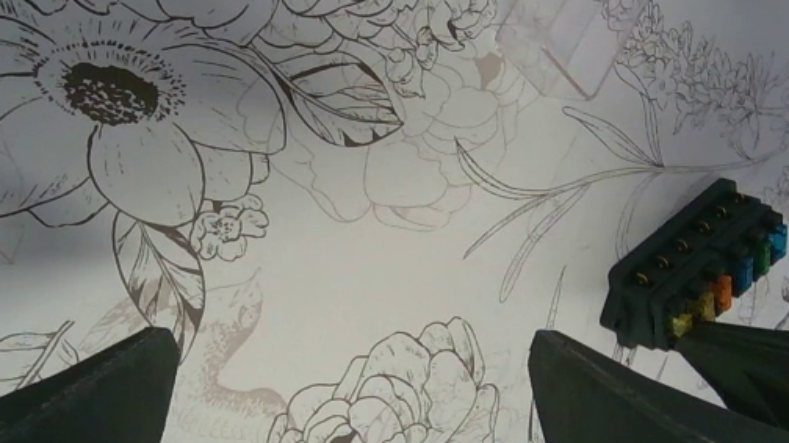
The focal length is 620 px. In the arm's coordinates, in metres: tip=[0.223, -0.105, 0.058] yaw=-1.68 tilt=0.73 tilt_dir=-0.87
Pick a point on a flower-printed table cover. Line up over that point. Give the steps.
Flower-printed table cover: at (234, 119)
Where the gripper would land: (244, 269)
Error right in the picture ≈ 0.000 m
Error up in the picture ≈ 0.046 m
Picture right, in the arm's axes = (cos(yaw), sin(yaw)) = (cos(-1.68), sin(-1.68)) = (-0.109, -0.994)
Picture up, in the arm's axes = (-sin(yaw), cos(yaw)) = (0.994, -0.109)
Move = error right · picture right + error up · picture up = 0.000 · (-0.109, -0.994) + 0.046 · (0.994, -0.109) = (0.046, -0.005) m
New position = tip + move = (0.223, -0.105) + (0.046, -0.005) = (0.269, -0.110) m
Distance to move = √(0.046² + (-0.005)²) = 0.046 m
Lined up already (within 0.02 m)? 0.046 ≥ 0.02, so no
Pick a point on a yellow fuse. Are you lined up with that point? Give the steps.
Yellow fuse: at (681, 323)
Where the gripper would land: (244, 269)
Error right in the picture ≈ 0.199 m
Error up in the picture ≈ -0.058 m
Picture right, in the arm's axes = (cos(yaw), sin(yaw)) = (cos(-1.68), sin(-1.68)) = (-0.109, -0.994)
Picture up, in the arm's axes = (-sin(yaw), cos(yaw)) = (0.994, -0.109)
Move = error right · picture right + error up · picture up = 0.199 · (-0.109, -0.994) + (-0.058) · (0.994, -0.109) = (-0.079, -0.191) m
New position = tip + move = (0.223, -0.105) + (-0.079, -0.191) = (0.144, -0.296) m
Distance to move = √((-0.079)² + (-0.191)²) = 0.207 m
Lined up (within 0.02 m)? 0.207 ≥ 0.02, so no
